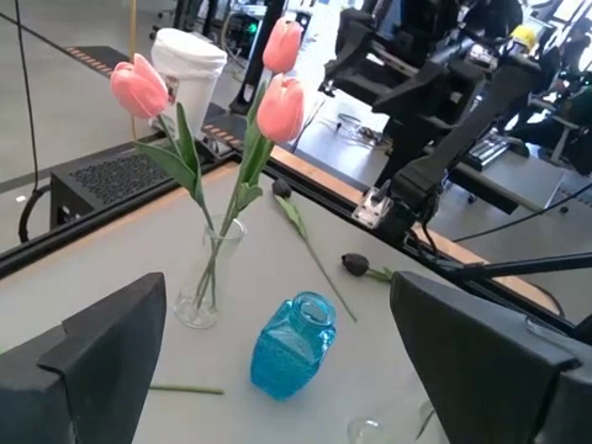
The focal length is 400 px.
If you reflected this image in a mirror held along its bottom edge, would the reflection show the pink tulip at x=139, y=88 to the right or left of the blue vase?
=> left
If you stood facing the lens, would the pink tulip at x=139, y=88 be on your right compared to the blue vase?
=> yes
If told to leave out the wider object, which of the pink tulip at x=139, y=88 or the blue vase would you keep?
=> the pink tulip
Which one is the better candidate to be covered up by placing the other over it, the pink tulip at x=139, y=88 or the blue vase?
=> the pink tulip
